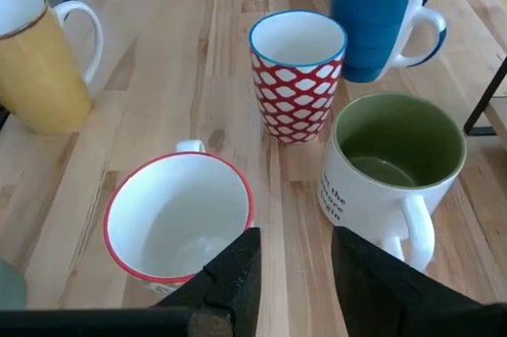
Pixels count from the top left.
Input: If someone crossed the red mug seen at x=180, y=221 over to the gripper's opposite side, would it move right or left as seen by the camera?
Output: right
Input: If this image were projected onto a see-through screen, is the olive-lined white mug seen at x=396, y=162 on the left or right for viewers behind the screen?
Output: left
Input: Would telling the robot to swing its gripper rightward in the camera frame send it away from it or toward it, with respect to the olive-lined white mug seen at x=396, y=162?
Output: toward it
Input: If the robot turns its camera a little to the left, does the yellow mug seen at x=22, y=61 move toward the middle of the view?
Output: yes
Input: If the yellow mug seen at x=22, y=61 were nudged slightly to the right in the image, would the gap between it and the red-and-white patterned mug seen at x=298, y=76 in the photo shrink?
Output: yes
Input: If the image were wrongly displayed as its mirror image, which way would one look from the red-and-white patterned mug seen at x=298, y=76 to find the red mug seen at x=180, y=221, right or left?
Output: right
